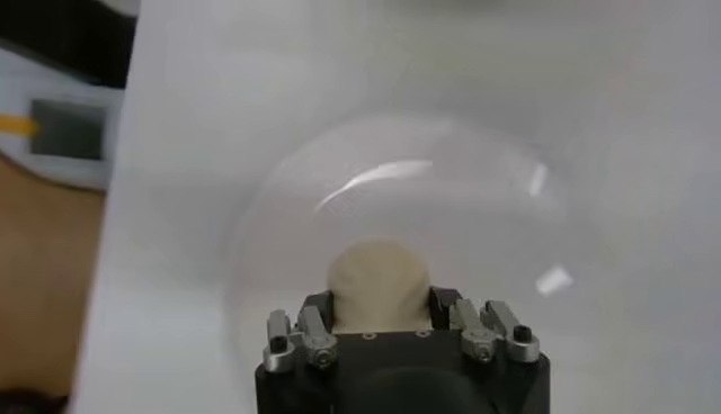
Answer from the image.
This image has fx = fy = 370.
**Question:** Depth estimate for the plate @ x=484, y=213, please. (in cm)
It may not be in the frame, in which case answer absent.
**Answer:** 34.1cm

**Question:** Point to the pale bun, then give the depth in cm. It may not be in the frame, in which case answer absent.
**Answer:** x=380, y=281, 21.7cm

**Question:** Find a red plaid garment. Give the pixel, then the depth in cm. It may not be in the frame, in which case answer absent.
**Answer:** absent

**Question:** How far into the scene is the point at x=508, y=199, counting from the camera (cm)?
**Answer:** 34.3cm

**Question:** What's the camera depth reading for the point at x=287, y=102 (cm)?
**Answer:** 33.8cm

